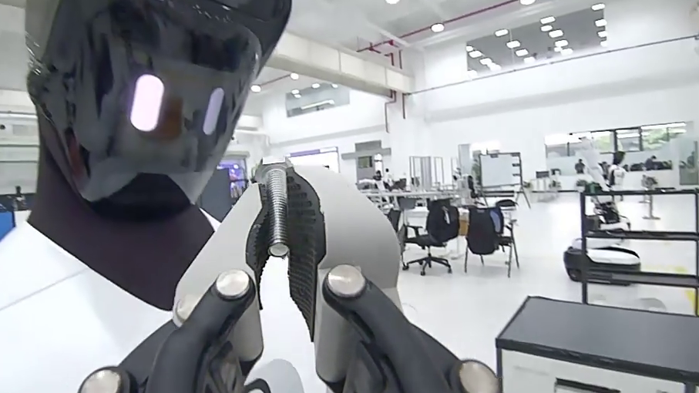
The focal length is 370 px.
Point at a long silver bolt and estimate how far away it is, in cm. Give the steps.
Position in the image: (275, 182)
Edges: (275, 166), (280, 256)
Span in the image = √((280 − 275)² + (256 − 166)²) = 90 px
Physical span ≈ 3.0 cm
Depth = focal length × physical span ÷ span in the image = 370 × 3.0 ÷ 90 = 12.3 cm
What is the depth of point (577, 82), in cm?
592.1
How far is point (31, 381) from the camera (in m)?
0.204
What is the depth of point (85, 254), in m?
0.267
